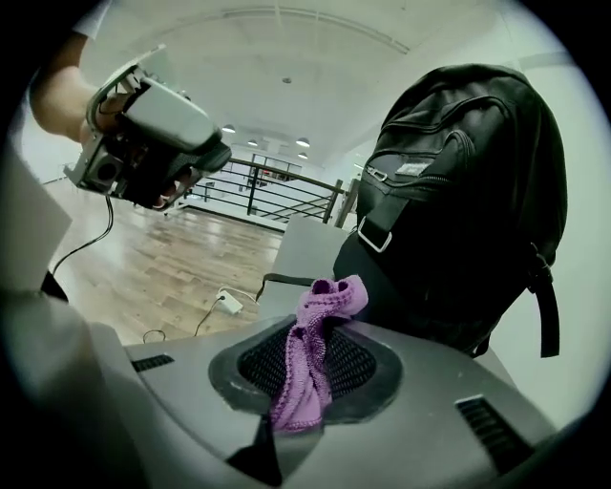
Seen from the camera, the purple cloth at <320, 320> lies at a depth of 8.9 centimetres.
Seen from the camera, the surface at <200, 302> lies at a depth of 90.4 centimetres.
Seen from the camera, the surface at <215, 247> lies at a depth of 157.2 centimetres.
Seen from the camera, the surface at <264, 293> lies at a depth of 28.3 centimetres.
